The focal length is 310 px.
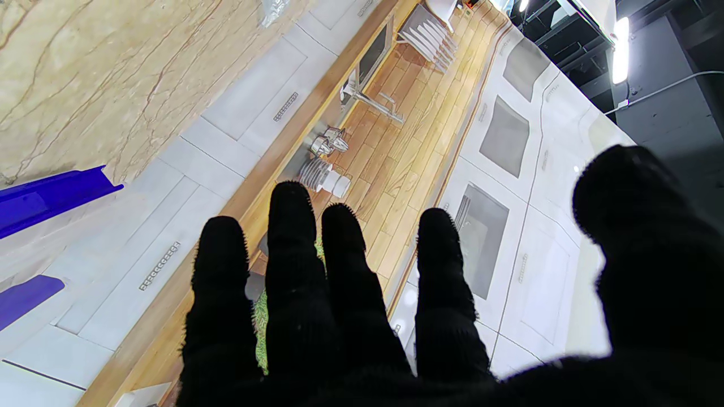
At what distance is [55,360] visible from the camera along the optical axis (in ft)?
1.259

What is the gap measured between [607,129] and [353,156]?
999mm

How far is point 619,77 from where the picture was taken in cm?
329.7

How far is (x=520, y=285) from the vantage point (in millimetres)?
663

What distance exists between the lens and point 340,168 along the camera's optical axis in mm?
611

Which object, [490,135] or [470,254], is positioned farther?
[490,135]

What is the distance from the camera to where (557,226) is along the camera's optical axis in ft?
2.589

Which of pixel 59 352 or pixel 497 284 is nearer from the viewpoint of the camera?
pixel 59 352

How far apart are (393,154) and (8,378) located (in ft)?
2.156

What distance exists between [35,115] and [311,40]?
21.73 inches

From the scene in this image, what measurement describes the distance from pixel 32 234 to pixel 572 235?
3.212 ft

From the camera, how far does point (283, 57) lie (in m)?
0.627

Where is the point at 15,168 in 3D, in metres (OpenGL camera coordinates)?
(-0.265, 0.026, -0.232)

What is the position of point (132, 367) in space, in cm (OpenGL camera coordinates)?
(-31.7, -22.8, -42.2)

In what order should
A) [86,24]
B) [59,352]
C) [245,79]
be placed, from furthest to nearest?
[245,79], [59,352], [86,24]

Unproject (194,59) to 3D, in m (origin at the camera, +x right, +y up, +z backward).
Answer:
(-0.201, 0.173, -0.370)

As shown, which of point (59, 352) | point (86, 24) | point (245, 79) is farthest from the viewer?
point (245, 79)

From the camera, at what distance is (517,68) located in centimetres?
94.4

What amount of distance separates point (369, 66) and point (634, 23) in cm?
438.1

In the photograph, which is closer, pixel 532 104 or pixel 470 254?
pixel 470 254

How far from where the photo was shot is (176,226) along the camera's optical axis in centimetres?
48.0

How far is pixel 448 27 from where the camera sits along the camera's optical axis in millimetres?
863

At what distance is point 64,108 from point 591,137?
4.158 feet
